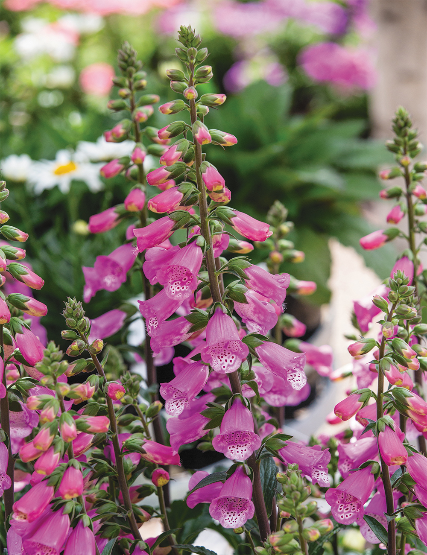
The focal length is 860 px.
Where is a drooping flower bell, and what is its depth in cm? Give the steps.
Position in the image: (237, 433)
Endpoints: (236, 460), (239, 397)
Size in pixels = sqrt((239 - 236)^2 + (460 - 397)^2) = 63 px
Real size ≈ 4.6 cm
Depth = focal length * real size / size in pixels = 860 * 4.6 / 63 = 62.8 cm
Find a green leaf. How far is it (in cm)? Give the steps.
Position in the image: (268, 481)
Endpoints: (267, 458), (269, 515)
Size in pixels = sqrt((269 - 267)^2 + (515 - 458)^2) = 57 px
Real size ≈ 4.7 cm
Depth = focal length * real size / size in pixels = 860 * 4.7 / 57 = 70.9 cm
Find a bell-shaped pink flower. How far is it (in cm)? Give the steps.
Position in the image: (234, 501)
Endpoints: (225, 527), (242, 466)
Size in pixels = sqrt((242 - 225)^2 + (527 - 466)^2) = 63 px
Real size ≈ 4.6 cm
Depth = focal length * real size / size in pixels = 860 * 4.6 / 63 = 62.8 cm
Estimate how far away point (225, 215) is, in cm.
64.8
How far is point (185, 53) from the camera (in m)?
0.644
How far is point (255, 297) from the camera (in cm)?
67.5
